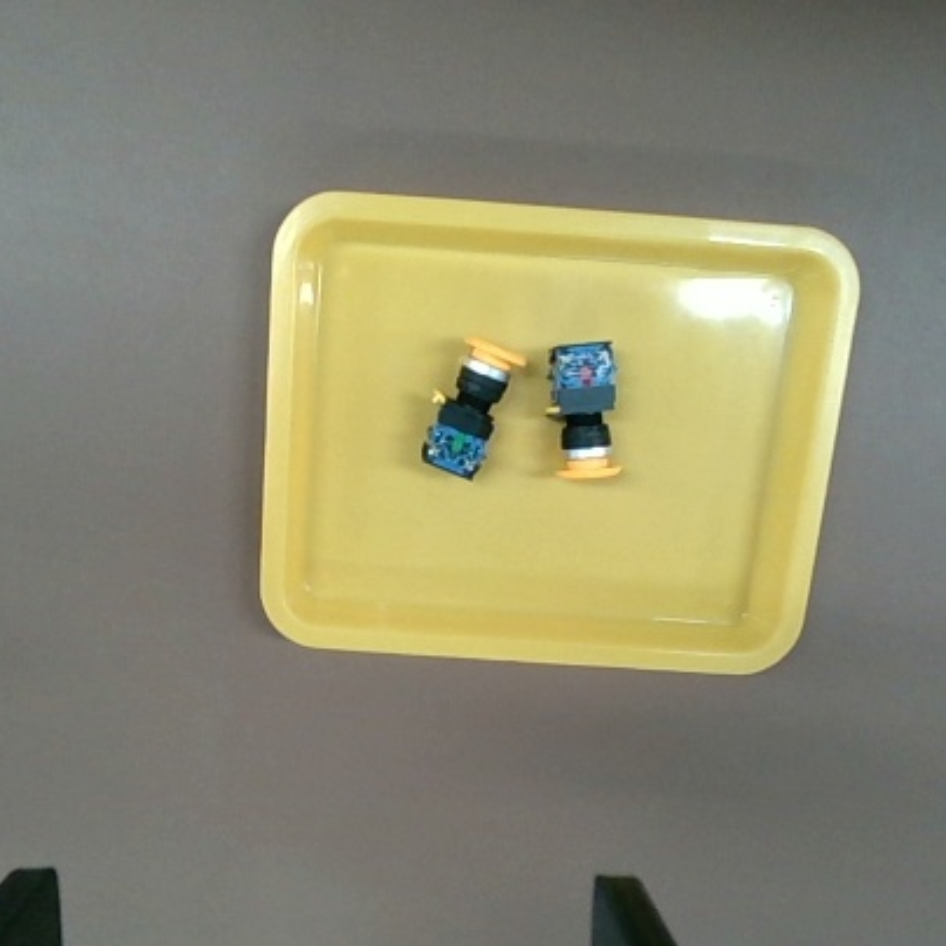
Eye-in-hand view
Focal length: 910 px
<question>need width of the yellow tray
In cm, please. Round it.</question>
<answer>about 33cm</answer>
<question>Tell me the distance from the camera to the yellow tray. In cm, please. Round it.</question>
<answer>about 57cm</answer>
